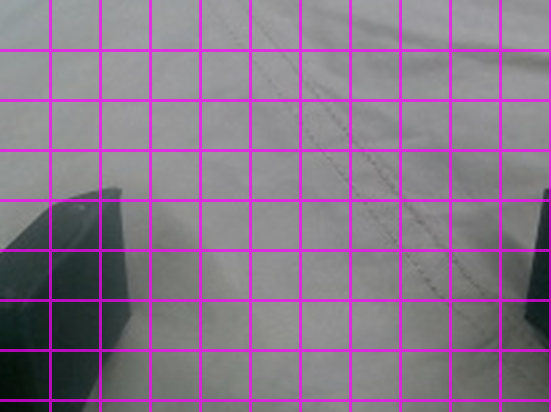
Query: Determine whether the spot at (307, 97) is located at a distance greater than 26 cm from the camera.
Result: No
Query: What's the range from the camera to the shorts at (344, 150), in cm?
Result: 12.4
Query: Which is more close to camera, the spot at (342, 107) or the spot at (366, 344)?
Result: spot at (366, 344)
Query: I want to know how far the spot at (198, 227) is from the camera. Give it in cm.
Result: 11.2
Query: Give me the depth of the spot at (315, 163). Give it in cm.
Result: 12.2
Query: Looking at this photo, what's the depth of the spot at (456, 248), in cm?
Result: 11.2
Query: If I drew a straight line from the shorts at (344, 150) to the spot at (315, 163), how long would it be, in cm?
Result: 0.7
